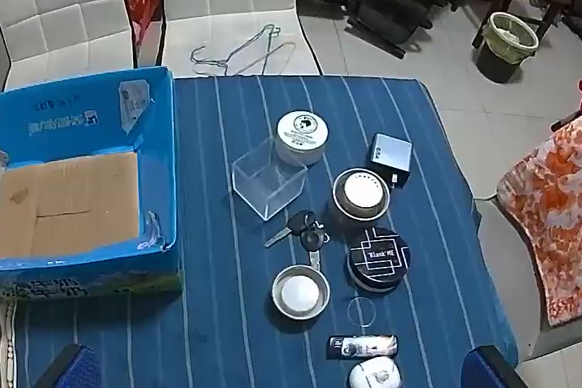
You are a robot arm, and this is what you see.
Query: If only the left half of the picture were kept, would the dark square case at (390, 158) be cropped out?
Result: yes
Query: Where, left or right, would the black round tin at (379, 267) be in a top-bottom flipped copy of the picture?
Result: right
